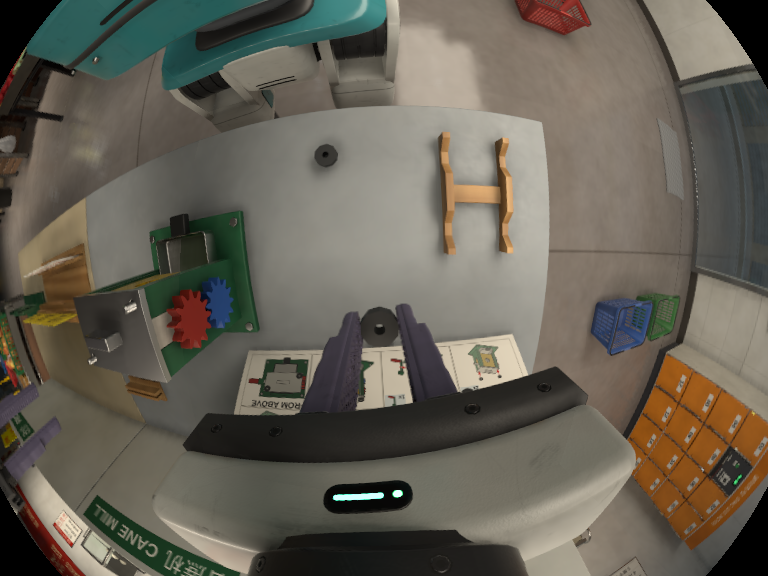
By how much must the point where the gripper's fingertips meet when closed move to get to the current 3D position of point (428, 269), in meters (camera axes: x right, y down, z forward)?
(0.064, -0.052, 0.145)

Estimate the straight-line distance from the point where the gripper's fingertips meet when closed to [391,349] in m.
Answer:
0.175

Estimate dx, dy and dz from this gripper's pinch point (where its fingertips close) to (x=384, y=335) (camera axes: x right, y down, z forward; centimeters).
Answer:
(0.4, 0.9, -1.2)

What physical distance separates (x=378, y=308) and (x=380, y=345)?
0.094 feet

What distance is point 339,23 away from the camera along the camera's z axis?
179 mm

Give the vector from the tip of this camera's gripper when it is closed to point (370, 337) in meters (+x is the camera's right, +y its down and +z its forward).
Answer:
(-0.006, 0.010, -0.012)

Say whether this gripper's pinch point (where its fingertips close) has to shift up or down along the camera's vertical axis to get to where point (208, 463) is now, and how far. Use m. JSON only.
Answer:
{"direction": "down", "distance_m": 0.023}

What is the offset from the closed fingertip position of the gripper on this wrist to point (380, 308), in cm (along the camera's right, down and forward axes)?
(0.1, -1.2, -1.1)

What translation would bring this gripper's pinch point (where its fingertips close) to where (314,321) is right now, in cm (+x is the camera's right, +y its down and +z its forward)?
(-9.7, 2.1, 15.8)

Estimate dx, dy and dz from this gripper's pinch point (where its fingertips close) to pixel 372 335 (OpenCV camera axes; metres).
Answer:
(-0.005, 0.009, -0.012)

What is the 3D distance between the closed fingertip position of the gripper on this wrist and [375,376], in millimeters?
162

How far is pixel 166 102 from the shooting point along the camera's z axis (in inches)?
33.19

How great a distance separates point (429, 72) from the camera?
2.989 ft

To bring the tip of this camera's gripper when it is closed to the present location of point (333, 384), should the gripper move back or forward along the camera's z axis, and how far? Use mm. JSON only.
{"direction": "back", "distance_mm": 99}

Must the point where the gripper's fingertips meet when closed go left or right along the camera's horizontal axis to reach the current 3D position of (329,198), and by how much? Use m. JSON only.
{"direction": "left", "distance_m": 0.068}

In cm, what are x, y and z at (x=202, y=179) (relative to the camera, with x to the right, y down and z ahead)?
(-27.5, -16.4, 30.4)

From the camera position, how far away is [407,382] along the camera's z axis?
1.085 feet

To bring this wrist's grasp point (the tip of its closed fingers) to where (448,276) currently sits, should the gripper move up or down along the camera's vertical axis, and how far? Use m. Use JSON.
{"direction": "up", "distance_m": 0.043}

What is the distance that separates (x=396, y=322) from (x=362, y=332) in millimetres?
27

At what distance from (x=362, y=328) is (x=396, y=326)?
0.025m
